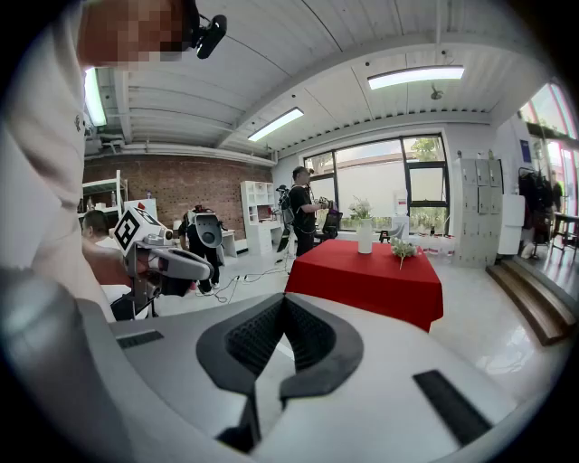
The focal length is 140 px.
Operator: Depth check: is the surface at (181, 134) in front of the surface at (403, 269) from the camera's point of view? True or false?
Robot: false
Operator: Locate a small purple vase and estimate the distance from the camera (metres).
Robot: no small purple vase in this image
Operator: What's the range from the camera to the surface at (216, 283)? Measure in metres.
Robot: 1.94 m
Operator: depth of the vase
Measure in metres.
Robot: 0.84 m
